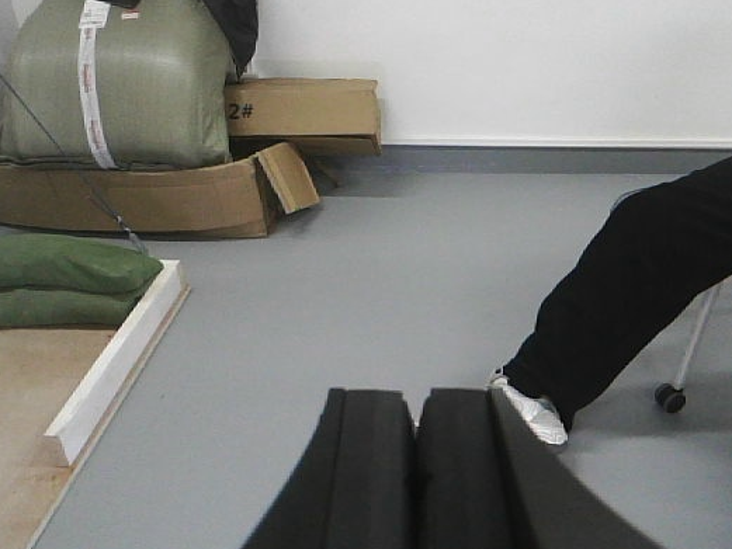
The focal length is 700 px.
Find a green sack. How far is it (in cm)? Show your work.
Position in the image: (20, 260)
Endpoints: (62, 288), (64, 236)
Span in the image = sqrt((64 - 62)**2 + (288 - 236)**2) = 52 px
Real span ~ 12.7 cm
Distance from the camera = focal length * real span / span in the image = 700 * 12.7 / 52 = 171.0 cm
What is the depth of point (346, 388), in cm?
146.9
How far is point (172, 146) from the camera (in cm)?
193.0
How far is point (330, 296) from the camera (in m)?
1.84
